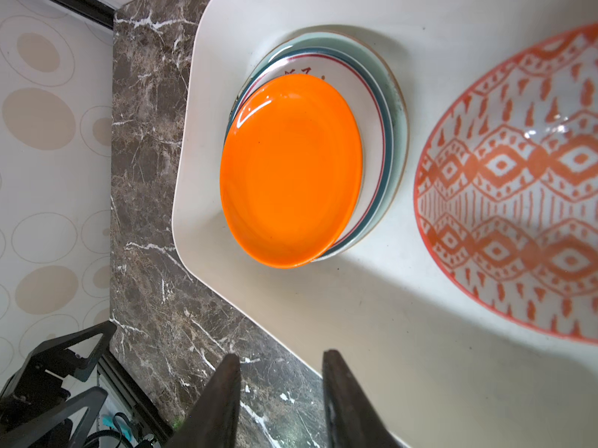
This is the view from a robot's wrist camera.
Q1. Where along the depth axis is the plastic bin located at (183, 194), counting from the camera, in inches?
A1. 10.6 inches from the camera.

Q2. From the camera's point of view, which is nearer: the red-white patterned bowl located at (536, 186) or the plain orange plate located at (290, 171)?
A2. The red-white patterned bowl is nearer.

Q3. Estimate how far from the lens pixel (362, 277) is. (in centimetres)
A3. The depth is 24.3 centimetres.

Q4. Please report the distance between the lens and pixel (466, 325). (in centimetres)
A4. Pixel (466, 325) sits about 20.3 centimetres away.

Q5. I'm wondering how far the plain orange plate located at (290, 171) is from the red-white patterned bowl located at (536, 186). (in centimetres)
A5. Close to 15.8 centimetres.

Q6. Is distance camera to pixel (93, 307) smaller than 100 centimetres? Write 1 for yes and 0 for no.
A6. 1

